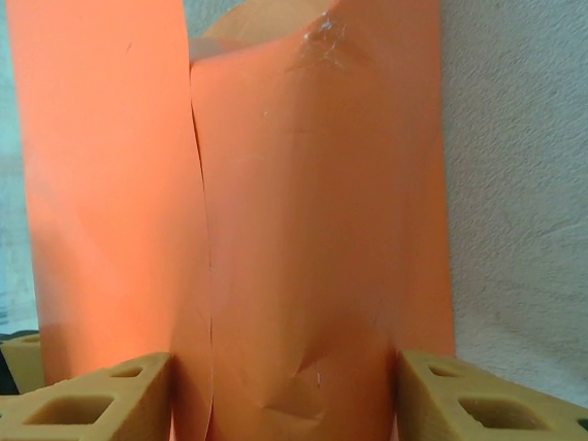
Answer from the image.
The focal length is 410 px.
more remote of the paper @ [307, 239] and the spot at pixel [49, 192]:
The spot at pixel [49, 192].
the spot at pixel [357, 230] camera range:
2.9 in.
the spot at pixel [475, 225] range from camera:
4.3 in.
